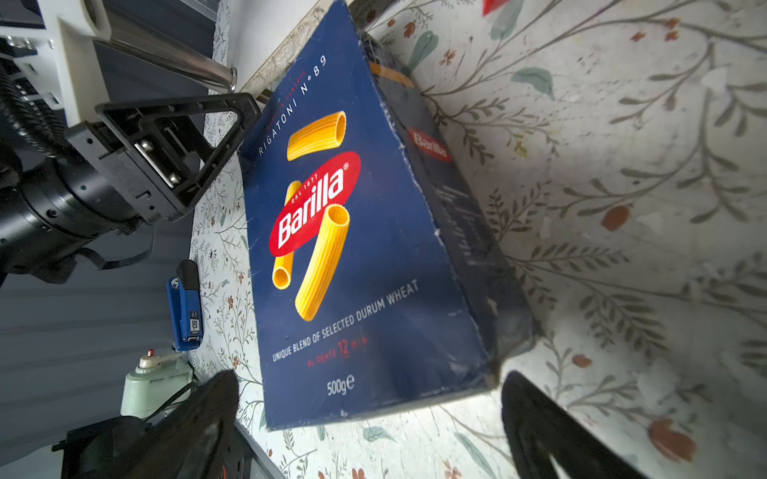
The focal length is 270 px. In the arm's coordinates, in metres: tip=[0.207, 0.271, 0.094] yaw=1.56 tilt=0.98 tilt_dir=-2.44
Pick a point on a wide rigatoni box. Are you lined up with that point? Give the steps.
Wide rigatoni box: at (387, 295)
Where the gripper would land if lowered vertically: (387, 379)
Gap right in the image ≈ 0.002 m
Gap up in the image ≈ 0.029 m
Image right, in the arm's axes = (cos(yaw), sin(yaw)) = (cos(1.56), sin(1.56)) = (0.011, 1.000)
Image up, in the arm's axes = (-sin(yaw), cos(yaw)) = (-1.000, 0.011)
Move = gap right * image right + gap up * image up = 0.002 * (0.011, 1.000) + 0.029 * (-1.000, 0.011) = (-0.029, 0.002) m
Target = tip + move = (0.207, 0.271) + (-0.029, 0.002) = (0.178, 0.273) m
Length of the move = sqrt((-0.029)^2 + 0.002^2) = 0.029 m
Lined up (within 0.02 m)? 0.029 >= 0.02, so no
